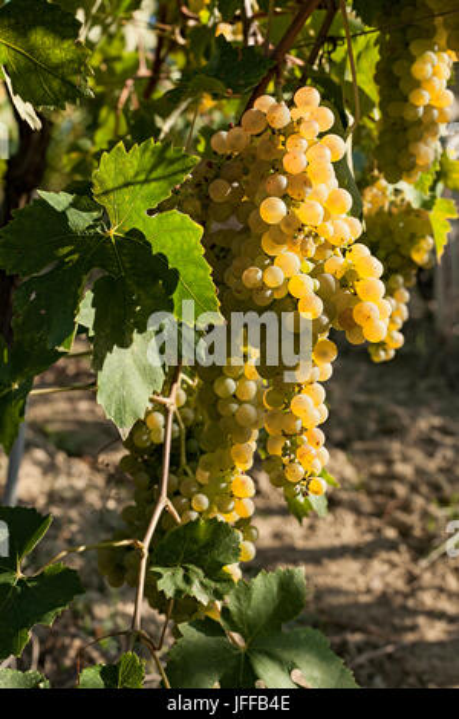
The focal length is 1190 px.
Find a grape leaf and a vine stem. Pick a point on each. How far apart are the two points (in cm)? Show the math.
Grape leaf: pixel (257, 641), depth ≈ 74.3 cm
Vine stem: pixel (159, 502), depth ≈ 77.4 cm
Gap across the image ≈ 10.4 cm
Depth gap = 77.4 - 74.3 = 3.1 cm
Total distance = √(gap across the image² + depth gap²) = √(10.4² + 3.1²) = 10.9 cm
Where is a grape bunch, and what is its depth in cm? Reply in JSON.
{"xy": [289, 266], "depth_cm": 68.8}
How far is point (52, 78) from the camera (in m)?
0.72
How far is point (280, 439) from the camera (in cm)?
72.1
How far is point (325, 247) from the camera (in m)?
0.70
